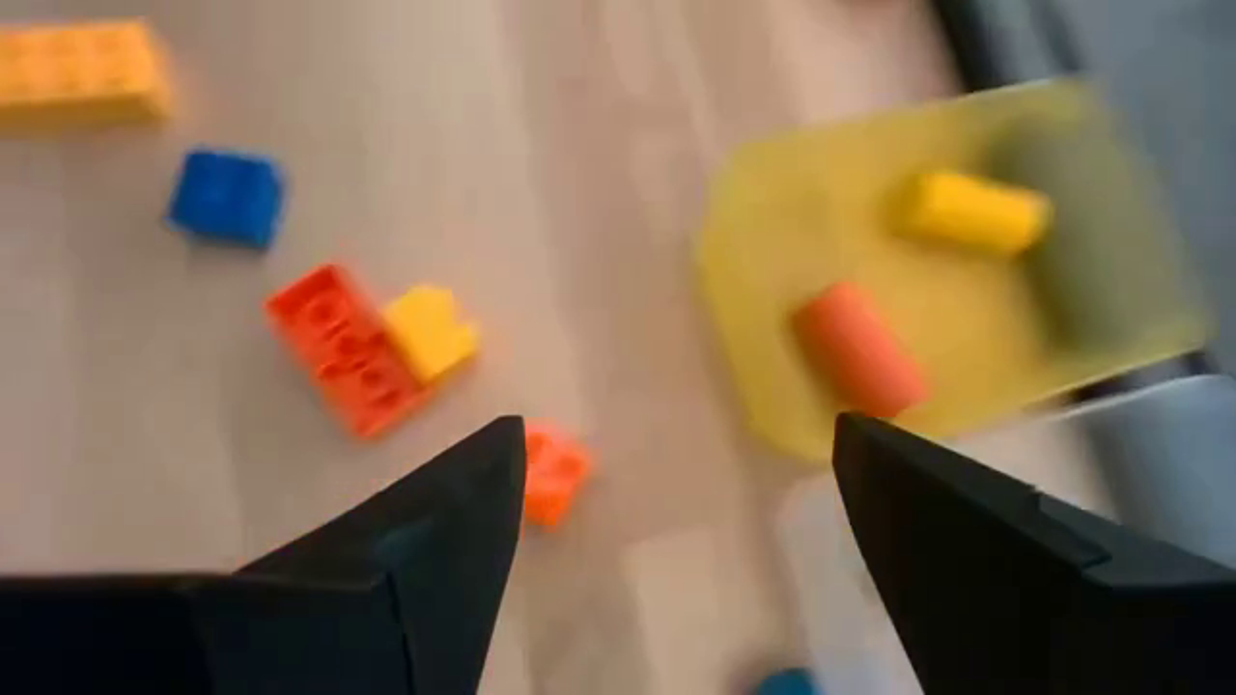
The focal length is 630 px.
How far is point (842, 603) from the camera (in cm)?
27.2
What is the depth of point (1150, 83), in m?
0.391
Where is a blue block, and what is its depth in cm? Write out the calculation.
Location: (228, 197)
Endpoints: (219, 244), (235, 151)
Size in pixels = sqrt((235 - 219)^2 + (244 - 151)^2) = 94 px
Actual size: about 3.7 cm
Distance = focal length * actual size / size in pixels = 630 * 3.7 / 94 = 24.8 cm
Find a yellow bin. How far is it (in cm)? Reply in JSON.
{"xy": [908, 271], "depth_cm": 31.5}
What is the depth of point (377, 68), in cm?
28.3
